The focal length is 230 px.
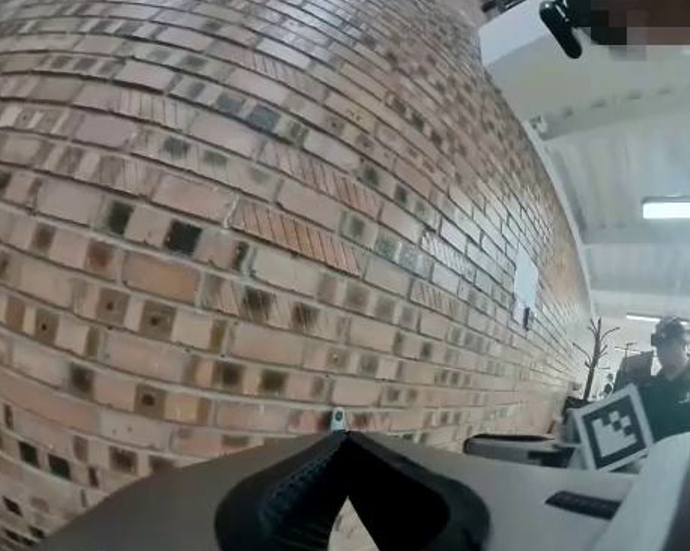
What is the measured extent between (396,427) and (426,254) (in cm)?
41.1

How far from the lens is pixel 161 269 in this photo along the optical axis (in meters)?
0.27

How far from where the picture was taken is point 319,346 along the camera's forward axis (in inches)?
14.66

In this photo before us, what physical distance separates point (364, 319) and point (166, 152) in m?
0.43

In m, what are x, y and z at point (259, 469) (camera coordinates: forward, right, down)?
(0.056, -0.029, 0.063)

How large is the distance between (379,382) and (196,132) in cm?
55.4

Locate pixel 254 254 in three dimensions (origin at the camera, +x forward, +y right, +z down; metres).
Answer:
(0.335, -0.136, -0.034)

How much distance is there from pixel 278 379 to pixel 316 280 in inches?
6.92

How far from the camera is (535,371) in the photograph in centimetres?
93.7

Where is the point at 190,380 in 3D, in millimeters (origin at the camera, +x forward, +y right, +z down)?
(271, -229, 145)

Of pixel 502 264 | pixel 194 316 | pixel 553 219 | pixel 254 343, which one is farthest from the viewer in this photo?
pixel 553 219

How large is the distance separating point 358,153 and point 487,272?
519mm

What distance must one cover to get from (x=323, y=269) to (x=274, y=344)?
5.86 inches

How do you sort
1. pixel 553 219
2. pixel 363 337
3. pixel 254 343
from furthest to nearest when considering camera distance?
1. pixel 553 219
2. pixel 363 337
3. pixel 254 343

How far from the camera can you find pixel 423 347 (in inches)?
19.34

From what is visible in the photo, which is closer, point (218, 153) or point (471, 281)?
point (218, 153)

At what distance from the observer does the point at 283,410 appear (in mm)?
331

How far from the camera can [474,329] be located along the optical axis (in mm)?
601

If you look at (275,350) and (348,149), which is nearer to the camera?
(275,350)

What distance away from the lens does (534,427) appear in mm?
1032

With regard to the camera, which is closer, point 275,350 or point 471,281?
point 275,350

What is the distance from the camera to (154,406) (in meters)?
0.24

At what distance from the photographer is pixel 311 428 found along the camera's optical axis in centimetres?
35.1
